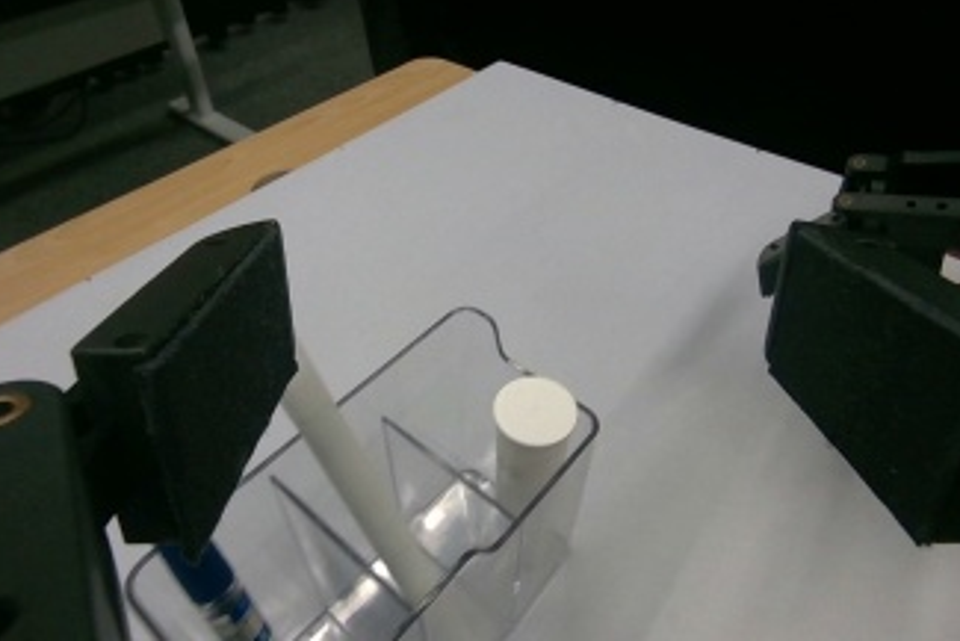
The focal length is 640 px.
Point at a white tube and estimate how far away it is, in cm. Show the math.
Position in the image: (533, 403)
Endpoints: (497, 444), (565, 444)
Size in pixels = 565 − 497 = 68 px
True size ≈ 2.1 cm
Distance = focal length × true size / size in pixels = 640 × 2.1 / 68 = 19.8 cm
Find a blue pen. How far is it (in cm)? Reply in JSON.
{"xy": [208, 580], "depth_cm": 15.9}
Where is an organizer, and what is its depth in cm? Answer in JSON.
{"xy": [293, 544], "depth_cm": 19.4}
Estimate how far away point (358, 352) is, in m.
0.343
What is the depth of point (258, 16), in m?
2.326
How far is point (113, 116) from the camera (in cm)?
188.8
